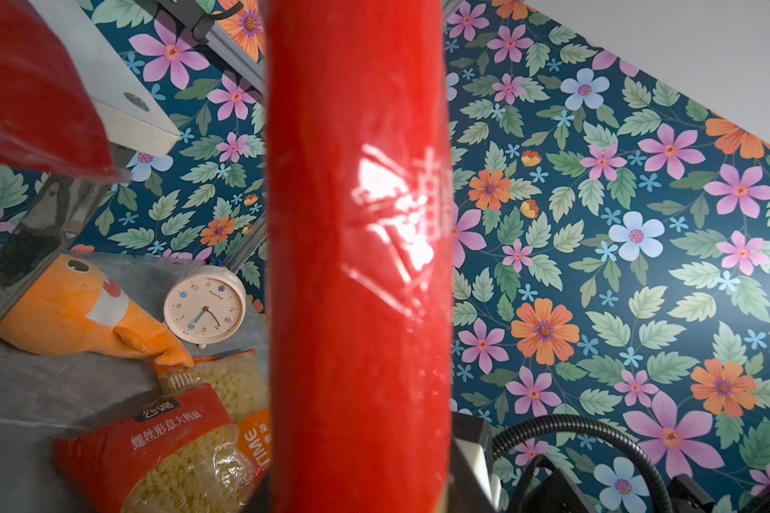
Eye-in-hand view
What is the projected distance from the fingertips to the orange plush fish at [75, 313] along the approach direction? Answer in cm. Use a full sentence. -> The gripper's remaining advance to be level with the orange plush fish at [75, 313] is 21.4 centimetres.
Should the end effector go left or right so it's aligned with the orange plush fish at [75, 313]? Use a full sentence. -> The orange plush fish at [75, 313] lies to the gripper's left.
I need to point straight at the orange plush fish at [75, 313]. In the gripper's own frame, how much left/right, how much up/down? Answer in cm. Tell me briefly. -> Go 31.6 centimetres left and 14.2 centimetres down.
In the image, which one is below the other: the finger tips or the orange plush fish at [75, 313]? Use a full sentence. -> The finger tips appear below the orange plush fish at [75, 313] in the image.
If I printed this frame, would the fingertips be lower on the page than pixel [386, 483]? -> No.
